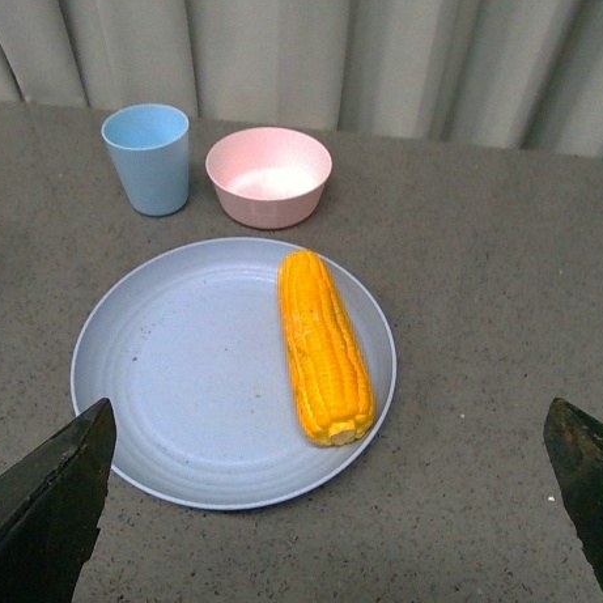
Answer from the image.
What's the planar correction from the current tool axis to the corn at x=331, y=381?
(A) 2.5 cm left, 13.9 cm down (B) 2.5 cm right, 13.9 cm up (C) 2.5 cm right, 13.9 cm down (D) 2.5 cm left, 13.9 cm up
(C)
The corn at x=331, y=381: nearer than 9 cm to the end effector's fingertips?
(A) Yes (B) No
(B)
